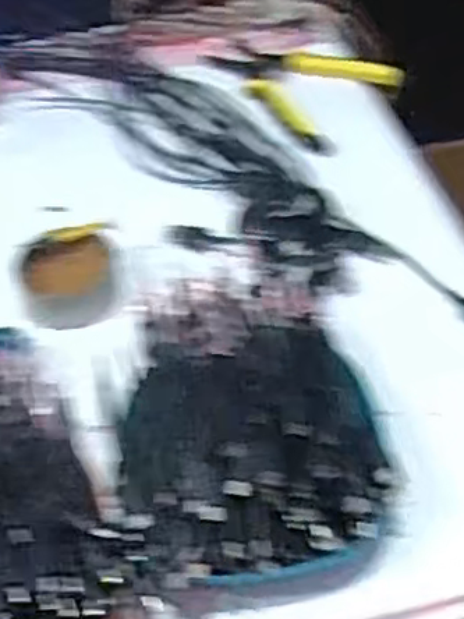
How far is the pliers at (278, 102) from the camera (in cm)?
71.1
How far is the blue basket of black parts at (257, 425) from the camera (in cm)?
46.3
